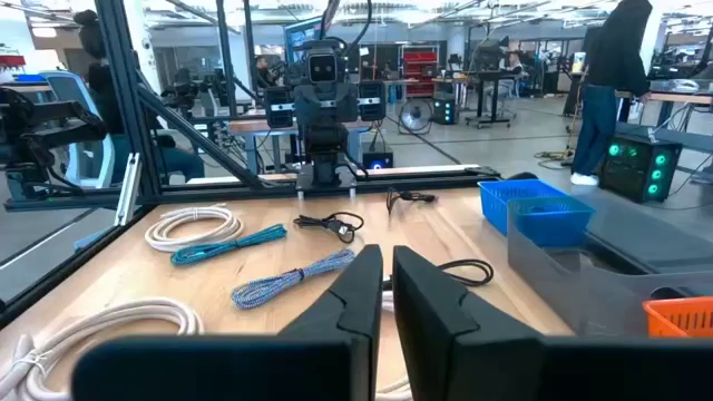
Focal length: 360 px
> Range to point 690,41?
124.0 inches
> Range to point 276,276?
17.4 inches
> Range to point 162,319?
15.3 inches
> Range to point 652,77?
123.9 inches
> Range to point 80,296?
17.0 inches
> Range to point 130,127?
27.2 inches
